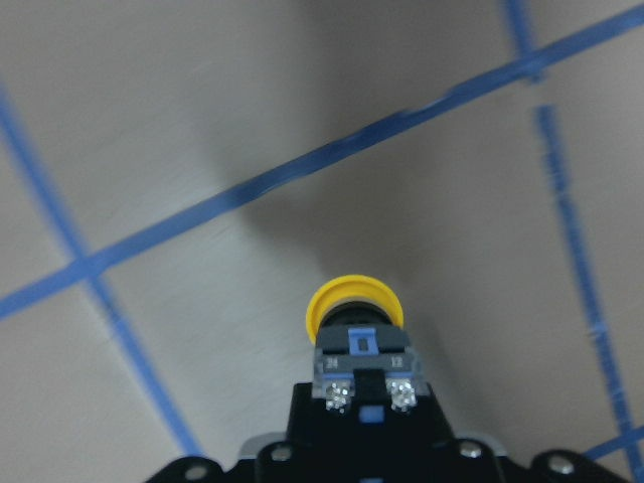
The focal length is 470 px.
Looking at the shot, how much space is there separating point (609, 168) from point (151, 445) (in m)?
0.284

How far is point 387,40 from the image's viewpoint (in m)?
0.210

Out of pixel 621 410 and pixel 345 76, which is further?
pixel 621 410

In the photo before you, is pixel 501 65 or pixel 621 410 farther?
pixel 621 410

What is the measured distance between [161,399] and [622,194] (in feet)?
0.871

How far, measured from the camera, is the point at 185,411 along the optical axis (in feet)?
0.845

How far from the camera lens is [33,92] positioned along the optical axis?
0.677 feet

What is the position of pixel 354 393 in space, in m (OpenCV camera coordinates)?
(0.007, 0.042, 0.128)

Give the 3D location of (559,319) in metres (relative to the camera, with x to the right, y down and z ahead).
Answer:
(0.126, 0.043, 0.258)

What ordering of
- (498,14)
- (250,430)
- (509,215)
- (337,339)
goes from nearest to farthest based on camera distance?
1. (337,339)
2. (498,14)
3. (509,215)
4. (250,430)

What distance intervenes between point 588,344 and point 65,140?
0.948ft

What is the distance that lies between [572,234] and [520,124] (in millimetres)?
66

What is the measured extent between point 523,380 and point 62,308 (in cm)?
25.1

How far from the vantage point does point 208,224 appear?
229 millimetres

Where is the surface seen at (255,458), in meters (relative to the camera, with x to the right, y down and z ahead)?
(-0.017, 0.050, 0.108)

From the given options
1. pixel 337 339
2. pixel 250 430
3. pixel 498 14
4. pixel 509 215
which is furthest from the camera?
pixel 250 430

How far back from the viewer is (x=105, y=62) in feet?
0.673

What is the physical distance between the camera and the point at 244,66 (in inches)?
8.25

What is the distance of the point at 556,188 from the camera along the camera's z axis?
0.237m

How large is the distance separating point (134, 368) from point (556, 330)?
0.755 ft

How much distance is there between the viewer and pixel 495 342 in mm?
259

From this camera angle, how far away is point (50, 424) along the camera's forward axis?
0.255 m

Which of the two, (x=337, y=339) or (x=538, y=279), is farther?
(x=538, y=279)
